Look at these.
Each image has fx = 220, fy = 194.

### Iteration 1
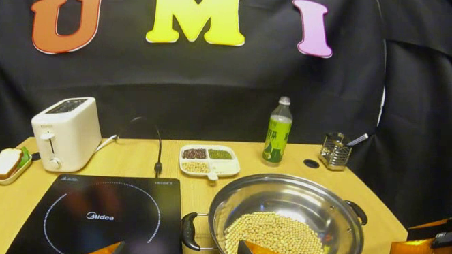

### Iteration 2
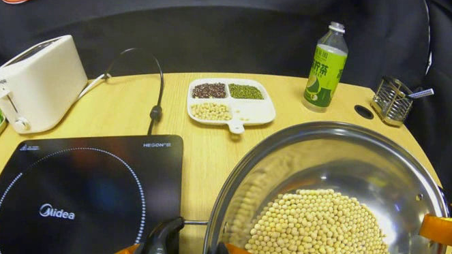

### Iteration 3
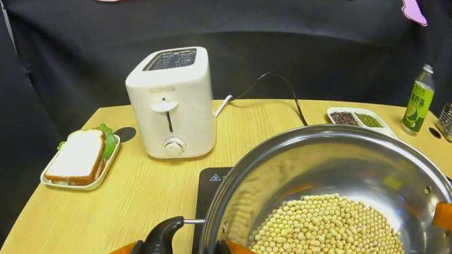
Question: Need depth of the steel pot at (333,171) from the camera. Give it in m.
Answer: 0.219

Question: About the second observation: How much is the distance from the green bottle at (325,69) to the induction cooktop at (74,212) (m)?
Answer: 0.429

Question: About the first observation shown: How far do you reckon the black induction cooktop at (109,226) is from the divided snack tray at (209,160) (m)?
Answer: 0.342

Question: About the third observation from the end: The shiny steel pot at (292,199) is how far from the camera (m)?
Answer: 0.384

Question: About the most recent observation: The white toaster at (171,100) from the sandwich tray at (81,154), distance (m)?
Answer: 0.176

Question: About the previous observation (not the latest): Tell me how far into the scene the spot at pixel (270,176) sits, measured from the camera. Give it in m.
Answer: 0.198

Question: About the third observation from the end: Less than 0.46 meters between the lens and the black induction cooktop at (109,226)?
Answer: Yep

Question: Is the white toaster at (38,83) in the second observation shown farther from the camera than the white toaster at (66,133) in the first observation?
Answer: Nope

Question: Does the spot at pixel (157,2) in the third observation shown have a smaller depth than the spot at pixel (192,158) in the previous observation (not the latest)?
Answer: Nope

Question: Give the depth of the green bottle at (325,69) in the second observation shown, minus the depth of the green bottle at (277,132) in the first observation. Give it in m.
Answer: -0.197

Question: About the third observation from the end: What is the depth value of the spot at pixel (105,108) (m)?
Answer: 0.682

